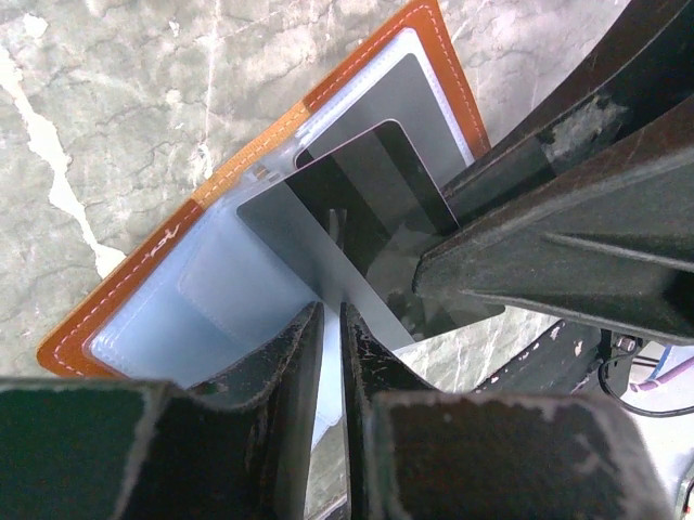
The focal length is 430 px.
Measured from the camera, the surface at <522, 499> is 0.029 m away.
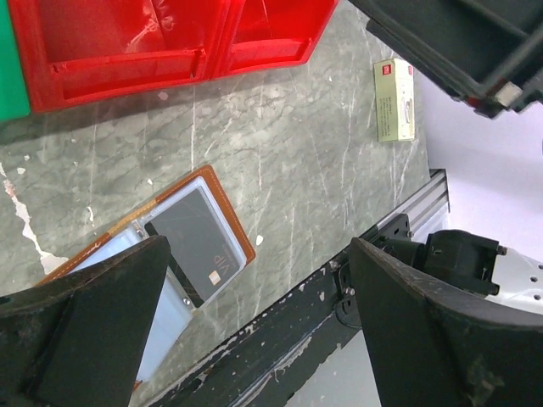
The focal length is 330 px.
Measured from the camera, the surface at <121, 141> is 0.241 m away.
